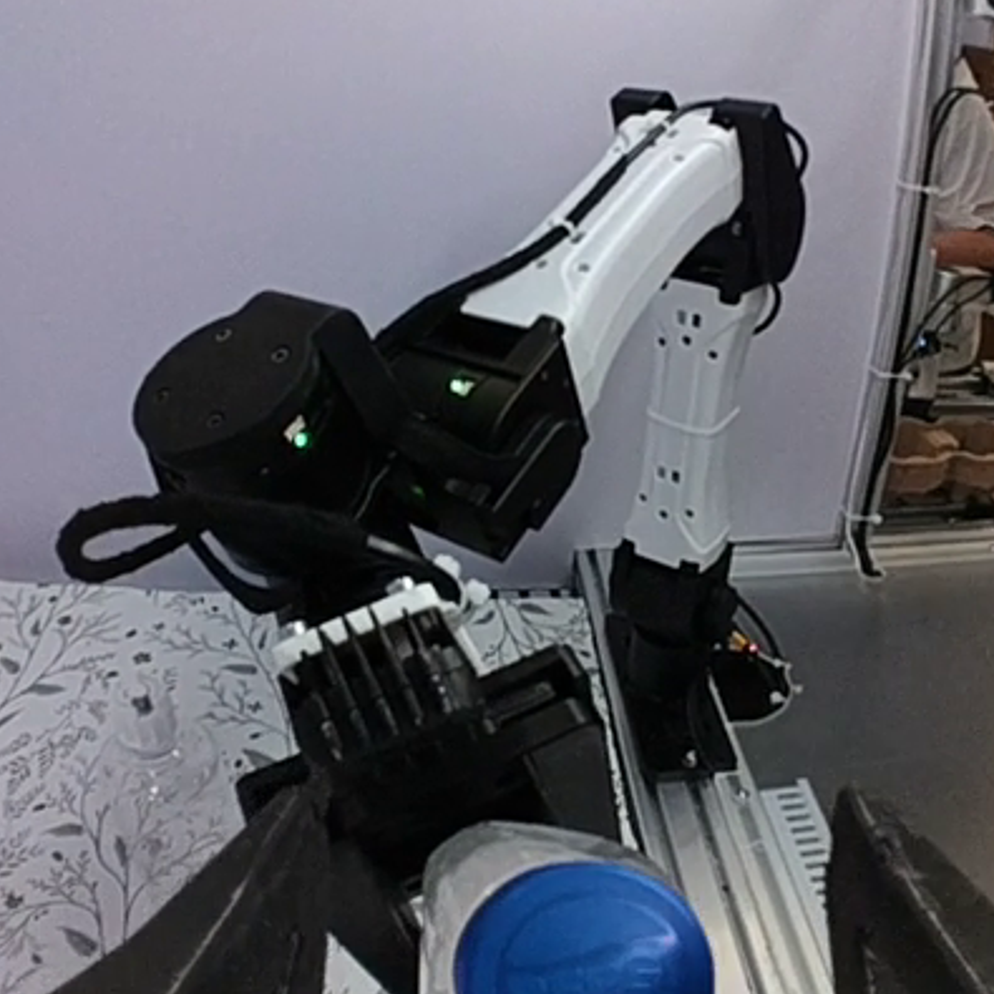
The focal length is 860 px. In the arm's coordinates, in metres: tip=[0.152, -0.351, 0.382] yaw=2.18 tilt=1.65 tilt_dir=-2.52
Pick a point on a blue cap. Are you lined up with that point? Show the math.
Blue cap: at (580, 939)
Going straight down, the gripper lands at: (576, 849)
Offset right in the image ≈ 0.001 m
Offset up in the image ≈ -0.011 m
Image right, in the arm's axes = (cos(yaw), sin(yaw)) = (cos(2.18), sin(2.18)) = (-0.572, 0.820)
Image up, in the arm's axes = (-sin(yaw), cos(yaw)) = (-0.820, -0.572)
Move = offset right × image right + offset up × image up = 0.001 × (-0.572, 0.820) + (-0.011) × (-0.820, -0.572) = (0.008, 0.007) m
Target = tip + move = (0.152, -0.351) + (0.008, 0.007) = (0.160, -0.344) m
Distance to move = √(0.008² + 0.007²) = 0.011 m
Lined up (within 0.02 m)? 0.011 < 0.02, so yes
